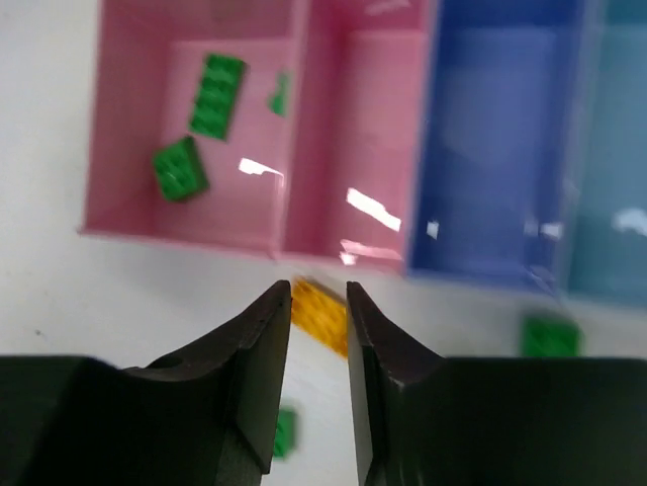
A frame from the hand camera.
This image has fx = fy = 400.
distance from camera to the narrow pink bin ... 10.3 in
the dark green four-stud lego at x=223, y=73 len ... 2.4 in
